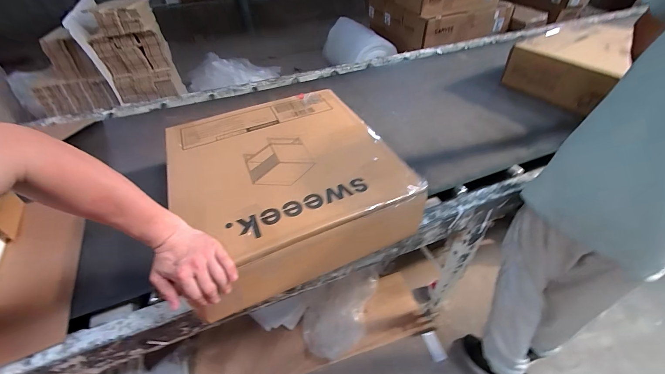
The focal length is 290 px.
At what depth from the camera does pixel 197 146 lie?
2.355 ft

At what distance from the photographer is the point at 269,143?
2.316 ft

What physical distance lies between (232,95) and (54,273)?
0.878 m

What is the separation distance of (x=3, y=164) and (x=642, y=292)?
6.897 feet

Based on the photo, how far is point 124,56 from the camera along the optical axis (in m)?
1.818

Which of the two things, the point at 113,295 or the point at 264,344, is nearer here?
the point at 113,295

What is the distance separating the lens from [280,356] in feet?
4.070

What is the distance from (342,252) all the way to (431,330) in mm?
949

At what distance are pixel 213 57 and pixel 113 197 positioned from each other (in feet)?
8.416

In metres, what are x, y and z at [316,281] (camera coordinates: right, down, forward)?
(-0.038, 0.229, 0.709)

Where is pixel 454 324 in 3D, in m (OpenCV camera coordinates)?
(0.539, 0.610, 1.296)

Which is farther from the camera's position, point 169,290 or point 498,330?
point 498,330

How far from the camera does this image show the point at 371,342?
1.274m

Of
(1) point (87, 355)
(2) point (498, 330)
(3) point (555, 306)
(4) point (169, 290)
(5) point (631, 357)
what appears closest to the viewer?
(4) point (169, 290)

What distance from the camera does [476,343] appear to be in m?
1.224

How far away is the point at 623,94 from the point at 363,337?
117.5cm

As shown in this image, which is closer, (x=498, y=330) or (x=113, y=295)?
(x=113, y=295)

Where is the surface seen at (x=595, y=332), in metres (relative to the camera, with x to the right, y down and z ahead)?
(1.144, 0.633, 1.276)

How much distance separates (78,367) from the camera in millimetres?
558

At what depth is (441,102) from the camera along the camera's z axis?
1.113 metres

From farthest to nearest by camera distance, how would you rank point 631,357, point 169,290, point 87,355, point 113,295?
point 631,357 → point 113,295 → point 87,355 → point 169,290

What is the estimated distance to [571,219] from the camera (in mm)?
695

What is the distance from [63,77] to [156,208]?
81.45 inches
